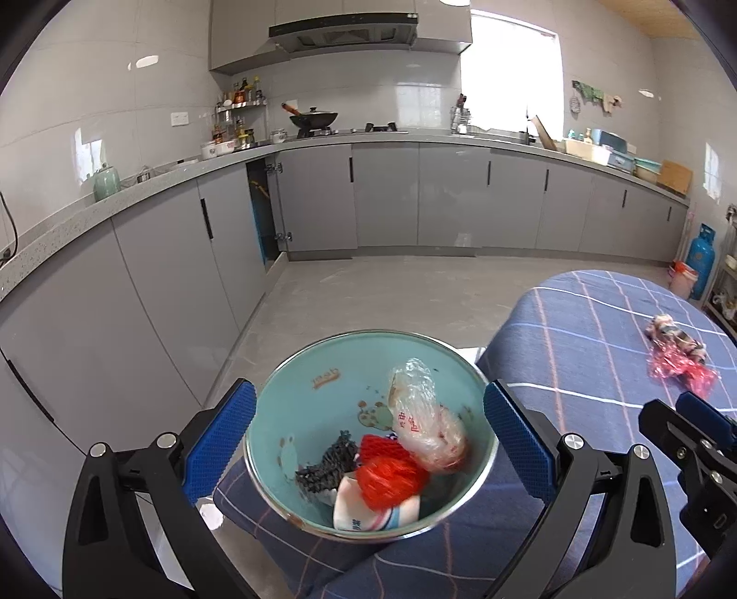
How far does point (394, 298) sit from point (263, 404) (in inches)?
48.80

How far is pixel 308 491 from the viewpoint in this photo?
0.898 ft

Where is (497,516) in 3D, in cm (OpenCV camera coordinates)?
(8.9, 14.8, 14.1)

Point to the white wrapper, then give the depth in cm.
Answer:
(368, 512), 23.4 cm

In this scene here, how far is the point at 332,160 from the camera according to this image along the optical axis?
1.471 m

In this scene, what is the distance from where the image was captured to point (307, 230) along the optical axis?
1.724 metres

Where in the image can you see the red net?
(392, 479)

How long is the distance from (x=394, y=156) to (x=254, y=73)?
1397 mm

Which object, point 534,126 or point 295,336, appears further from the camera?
point 534,126

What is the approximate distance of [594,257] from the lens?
5.670 ft

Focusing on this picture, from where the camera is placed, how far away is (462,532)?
15.3cm

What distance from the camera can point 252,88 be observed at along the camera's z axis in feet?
4.978

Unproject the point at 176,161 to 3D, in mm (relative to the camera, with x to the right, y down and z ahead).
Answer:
(-1100, -807, 1197)

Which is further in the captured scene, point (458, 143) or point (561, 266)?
point (561, 266)

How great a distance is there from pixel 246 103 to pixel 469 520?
2.316 meters

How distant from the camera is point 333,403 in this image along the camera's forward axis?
0.349 meters

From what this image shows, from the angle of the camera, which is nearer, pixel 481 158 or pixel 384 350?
pixel 384 350

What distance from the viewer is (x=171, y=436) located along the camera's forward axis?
0.062m

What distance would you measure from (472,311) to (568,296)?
41.30 inches
